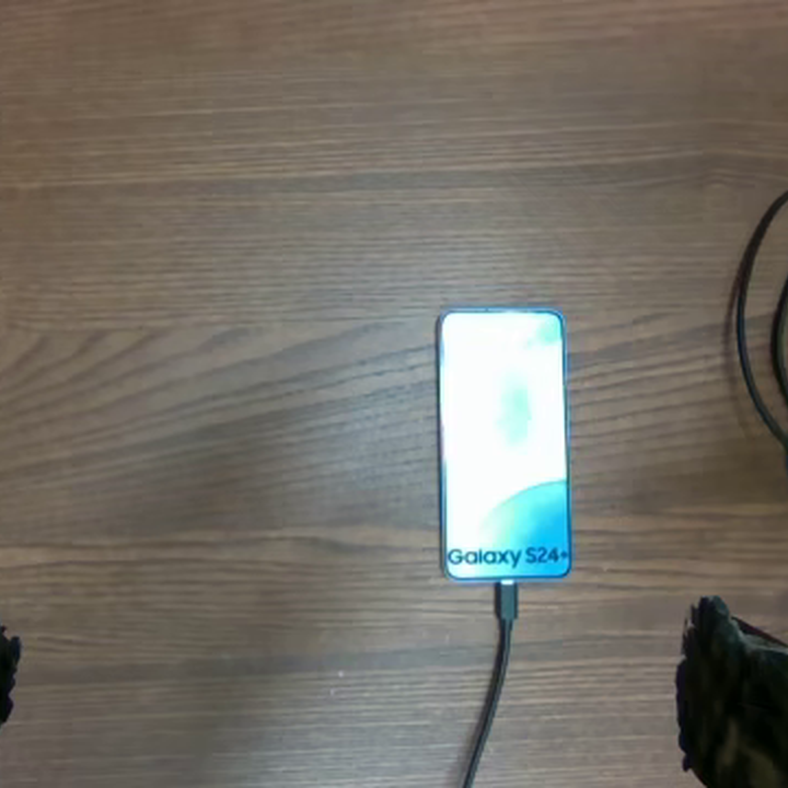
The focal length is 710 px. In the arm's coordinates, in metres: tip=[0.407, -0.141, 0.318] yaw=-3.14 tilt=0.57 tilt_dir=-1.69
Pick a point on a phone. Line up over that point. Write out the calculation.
Phone: at (506, 491)
Where the gripper would land: (308, 515)
Offset right in the image ≈ 0.114 m
Offset up in the image ≈ 0.015 m
Image right, in the arm's axes = (cos(yaw), sin(yaw)) = (cos(-3.14), sin(-3.14)) = (-1.000, -0.002)
Image up, in the arm's axes = (-sin(yaw), cos(yaw)) = (0.002, -1.000)
Move = offset right · image right + offset up · image up = 0.114 · (-1.000, -0.002) + 0.015 · (0.002, -1.000) = (-0.114, -0.015) m
New position = tip + move = (0.407, -0.141) + (-0.114, -0.015) = (0.293, -0.156) m
Distance to move = √((-0.114)² + (-0.015)²) = 0.115 m
Lined up before the move (within 0.02 m)? 0.115 ≥ 0.02, so no
